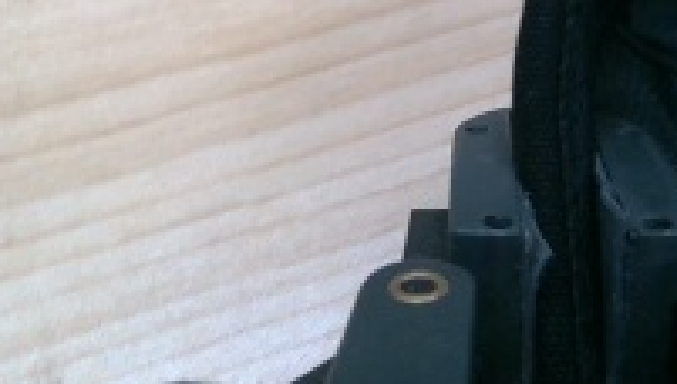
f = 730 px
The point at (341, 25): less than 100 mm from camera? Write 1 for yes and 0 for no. 0
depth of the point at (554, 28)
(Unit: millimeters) about 87 mm
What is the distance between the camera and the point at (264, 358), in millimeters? about 139 mm
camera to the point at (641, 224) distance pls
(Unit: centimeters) about 7.4 cm
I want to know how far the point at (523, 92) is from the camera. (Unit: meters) about 0.089 m
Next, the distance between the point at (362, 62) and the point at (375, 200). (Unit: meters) about 0.035 m
